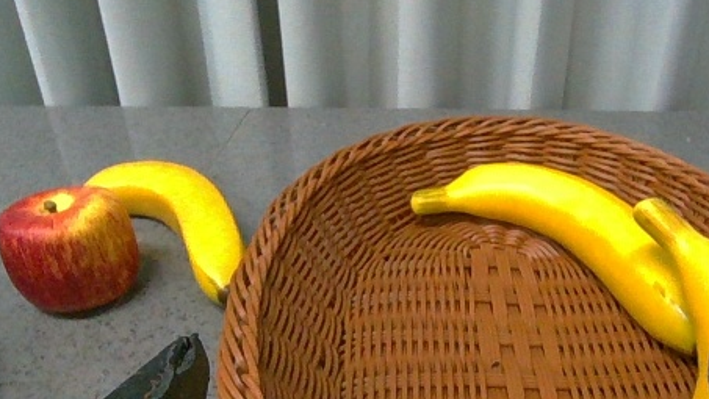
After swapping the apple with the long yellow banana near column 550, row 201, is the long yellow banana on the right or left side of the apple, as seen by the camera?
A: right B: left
B
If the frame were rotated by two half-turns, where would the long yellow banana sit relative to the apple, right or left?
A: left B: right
B
